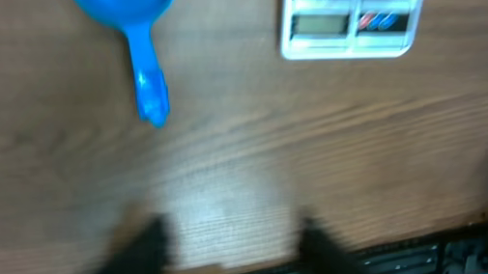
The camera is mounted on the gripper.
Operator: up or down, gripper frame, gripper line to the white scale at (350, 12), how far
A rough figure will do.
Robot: Up by 3cm.
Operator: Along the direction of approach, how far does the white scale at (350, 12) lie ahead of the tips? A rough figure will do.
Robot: 27cm.
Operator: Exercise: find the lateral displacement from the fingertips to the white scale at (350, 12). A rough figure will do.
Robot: Right by 11cm.
